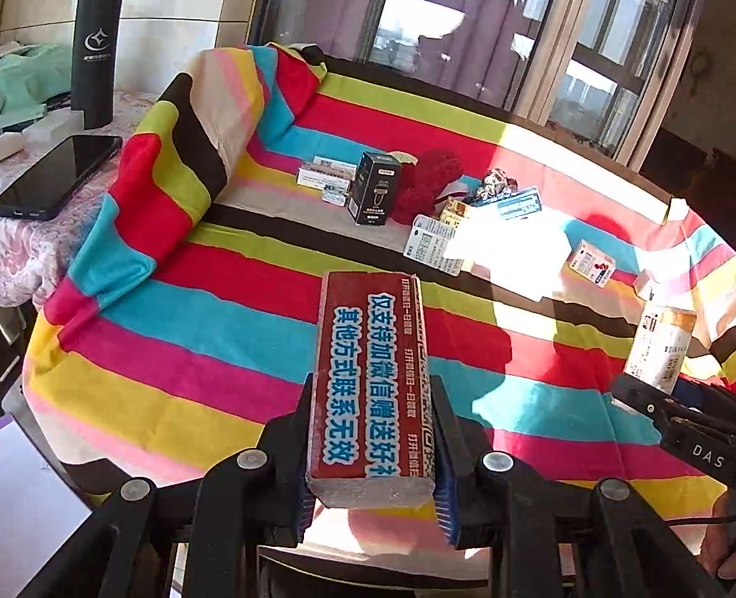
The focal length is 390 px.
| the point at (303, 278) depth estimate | 37.2 centimeters |
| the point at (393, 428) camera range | 8.1 centimeters |
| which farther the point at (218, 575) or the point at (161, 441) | the point at (161, 441) |
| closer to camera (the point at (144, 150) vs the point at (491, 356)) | the point at (144, 150) |
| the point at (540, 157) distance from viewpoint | 57.8 centimeters |
